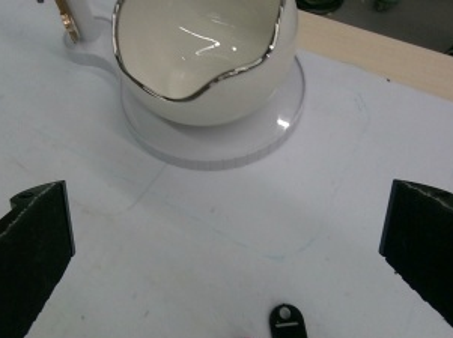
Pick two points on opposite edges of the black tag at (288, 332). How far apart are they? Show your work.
Physical size ≈ 2.2 cm
Opposite edges: (271, 336), (306, 330)
Size in the image = √((306 − 271)² + (336 − 330)²) = 36 px
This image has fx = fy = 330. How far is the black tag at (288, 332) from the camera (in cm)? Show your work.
Distance = focal length × physical size / size in the image = 330 × 2.2 / 36 = 20.2 cm
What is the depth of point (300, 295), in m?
0.220
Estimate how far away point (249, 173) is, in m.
0.265
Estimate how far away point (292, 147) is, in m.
0.272
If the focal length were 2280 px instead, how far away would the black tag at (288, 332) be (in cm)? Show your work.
Distance = focal length × physical size / size in the image = 2280 × 2.2 / 36 = 139.3 cm
